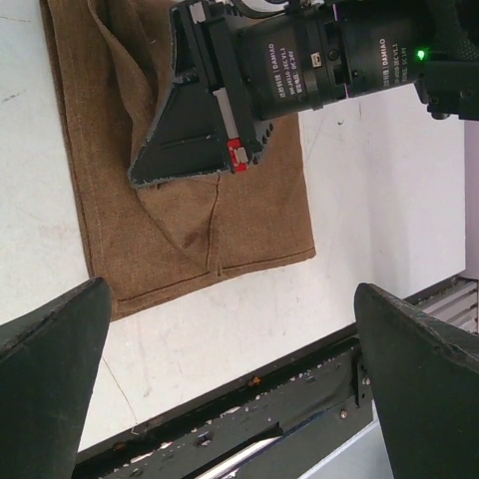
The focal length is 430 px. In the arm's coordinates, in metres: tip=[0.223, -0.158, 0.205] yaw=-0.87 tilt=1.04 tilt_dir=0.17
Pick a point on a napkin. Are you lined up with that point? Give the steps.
Napkin: at (188, 244)
Where the gripper would land, going straight down: (46, 258)
Gap right in the picture ≈ 0.117 m
Gap up in the picture ≈ 0.006 m
Picture right, in the arm's axes = (cos(yaw), sin(yaw)) = (cos(-0.87), sin(-0.87)) = (0.645, -0.764)
Picture up, in the arm's axes = (-sin(yaw), cos(yaw)) = (0.764, 0.645)
Move = gap right × picture right + gap up × picture up = 0.117 × (0.645, -0.764) + 0.006 × (0.764, 0.645) = (0.080, -0.086) m
Target = tip + move = (0.223, -0.158) + (0.080, -0.086) = (0.303, -0.244) m
Distance to move = √(0.080² + (-0.086)²) = 0.117 m
Lined up (within 0.02 m)? 0.117 ≥ 0.02, so no
